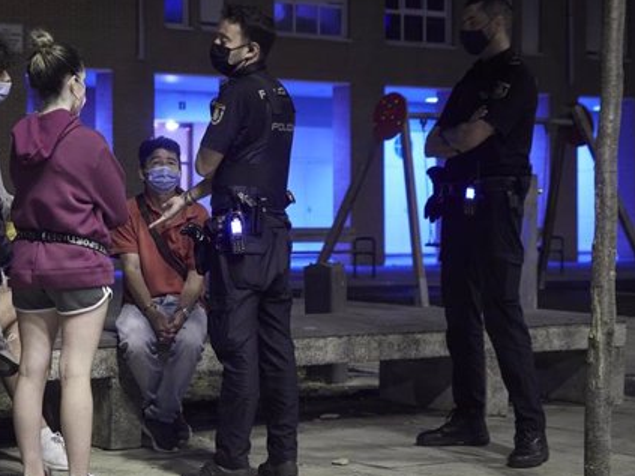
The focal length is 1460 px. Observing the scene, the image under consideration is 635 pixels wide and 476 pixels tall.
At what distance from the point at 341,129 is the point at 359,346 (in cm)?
2728

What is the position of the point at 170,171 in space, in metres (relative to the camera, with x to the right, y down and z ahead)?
(-0.73, -0.33, 7.25)

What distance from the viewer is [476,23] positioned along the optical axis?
7.06m

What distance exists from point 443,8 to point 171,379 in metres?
30.5

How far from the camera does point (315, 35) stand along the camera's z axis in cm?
3427

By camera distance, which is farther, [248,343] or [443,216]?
[443,216]

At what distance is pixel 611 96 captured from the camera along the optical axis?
5512mm

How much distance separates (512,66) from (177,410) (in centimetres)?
230

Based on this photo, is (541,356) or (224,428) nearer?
(224,428)

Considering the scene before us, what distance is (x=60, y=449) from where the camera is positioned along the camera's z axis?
6.50m

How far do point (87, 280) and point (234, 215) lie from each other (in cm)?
72

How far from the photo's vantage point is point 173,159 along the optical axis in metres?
7.32

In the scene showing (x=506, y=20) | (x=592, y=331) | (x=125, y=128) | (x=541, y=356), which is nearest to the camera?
(x=592, y=331)

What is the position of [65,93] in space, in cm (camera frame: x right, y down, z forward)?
(-99, -57, 573)

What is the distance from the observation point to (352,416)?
856 centimetres

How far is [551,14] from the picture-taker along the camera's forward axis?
37804mm

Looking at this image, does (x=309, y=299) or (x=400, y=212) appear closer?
(x=309, y=299)

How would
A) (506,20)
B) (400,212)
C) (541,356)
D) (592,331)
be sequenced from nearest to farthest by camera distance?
1. (592,331)
2. (506,20)
3. (541,356)
4. (400,212)

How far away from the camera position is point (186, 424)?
7420 millimetres

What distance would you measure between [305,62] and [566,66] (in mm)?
7794

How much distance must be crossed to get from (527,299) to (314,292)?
217cm

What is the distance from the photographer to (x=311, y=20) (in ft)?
112

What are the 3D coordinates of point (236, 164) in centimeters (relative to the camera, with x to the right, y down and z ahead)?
(-34, -31, 607)
